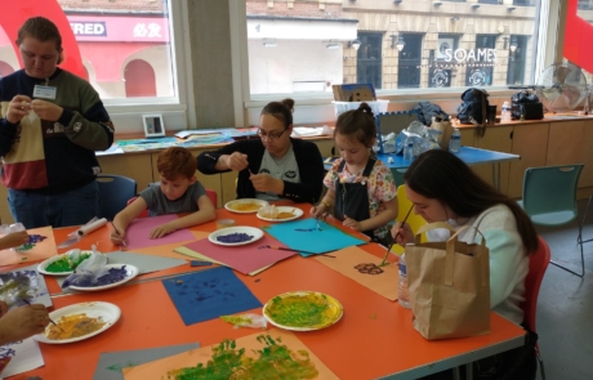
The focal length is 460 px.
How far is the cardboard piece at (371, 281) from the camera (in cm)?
145.9
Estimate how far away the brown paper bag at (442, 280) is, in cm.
102.5
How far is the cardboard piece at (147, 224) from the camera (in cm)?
183.0
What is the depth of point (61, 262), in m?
1.51
